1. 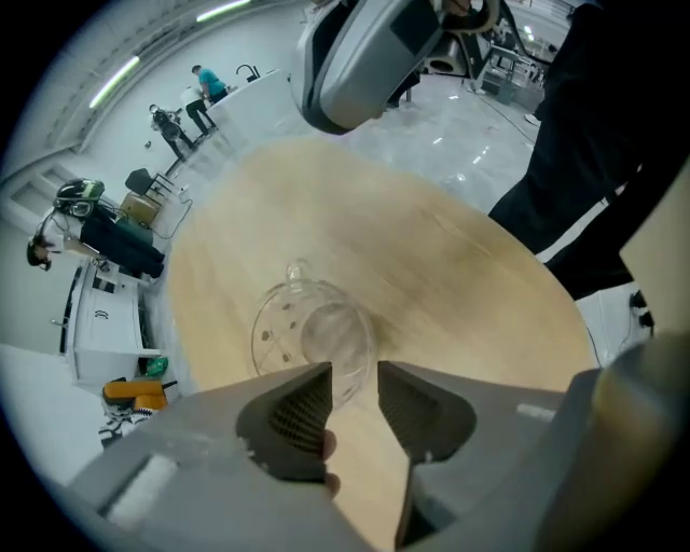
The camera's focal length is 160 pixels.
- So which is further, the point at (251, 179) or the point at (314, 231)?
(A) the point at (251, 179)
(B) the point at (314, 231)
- A
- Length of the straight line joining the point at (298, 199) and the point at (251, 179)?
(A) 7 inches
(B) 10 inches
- A
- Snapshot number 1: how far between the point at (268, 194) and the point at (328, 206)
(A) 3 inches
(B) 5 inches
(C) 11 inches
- B
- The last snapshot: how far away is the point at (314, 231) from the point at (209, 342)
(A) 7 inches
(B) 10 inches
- B
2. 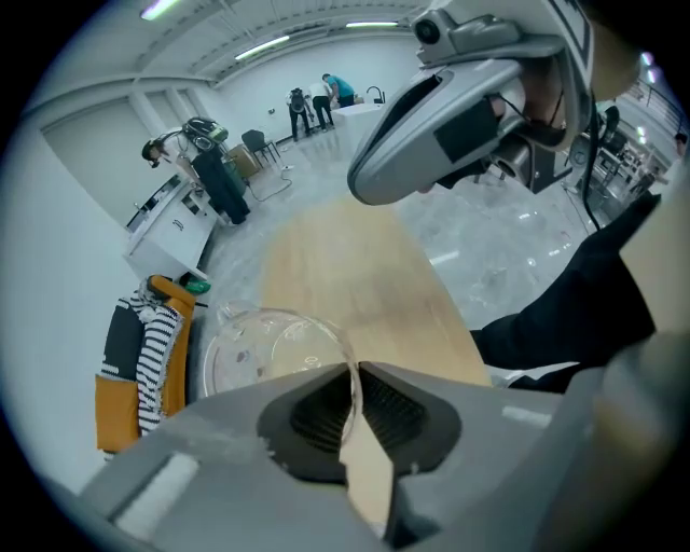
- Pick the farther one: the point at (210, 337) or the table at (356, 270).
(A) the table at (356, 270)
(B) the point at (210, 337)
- B
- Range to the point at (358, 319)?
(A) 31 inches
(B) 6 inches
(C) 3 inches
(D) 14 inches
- D
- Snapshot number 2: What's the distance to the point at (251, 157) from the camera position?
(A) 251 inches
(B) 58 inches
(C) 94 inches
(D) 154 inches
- C
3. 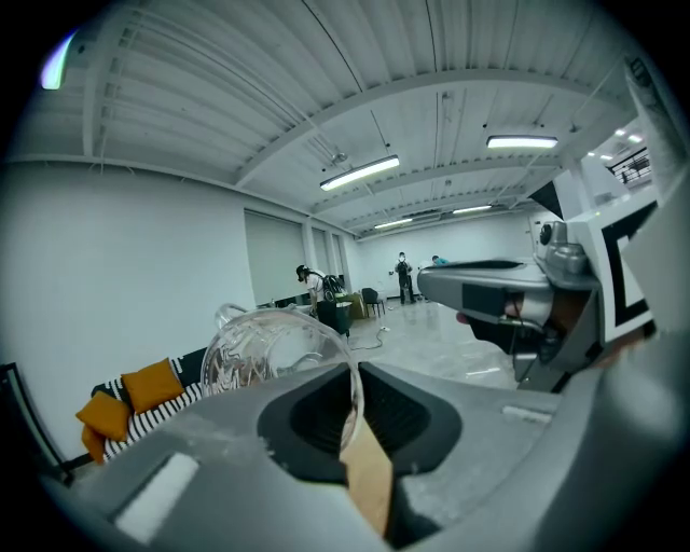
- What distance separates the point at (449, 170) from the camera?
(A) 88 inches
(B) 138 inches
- A
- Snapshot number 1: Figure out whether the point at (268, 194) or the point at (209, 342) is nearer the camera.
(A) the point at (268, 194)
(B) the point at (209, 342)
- B
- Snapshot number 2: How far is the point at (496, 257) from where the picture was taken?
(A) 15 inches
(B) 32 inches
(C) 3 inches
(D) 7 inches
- B
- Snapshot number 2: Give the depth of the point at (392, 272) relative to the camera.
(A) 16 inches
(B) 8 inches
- A
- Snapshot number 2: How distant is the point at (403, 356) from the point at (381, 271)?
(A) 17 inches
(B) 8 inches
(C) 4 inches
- B
